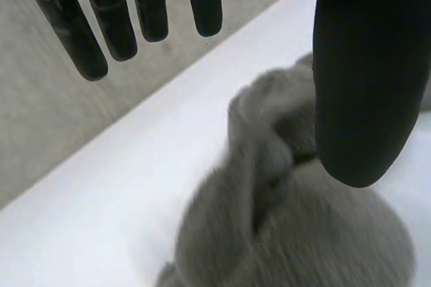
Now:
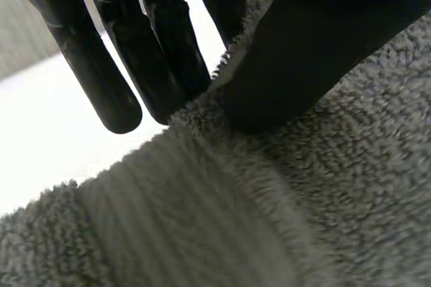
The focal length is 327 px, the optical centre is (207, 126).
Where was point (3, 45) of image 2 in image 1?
[79, 120]
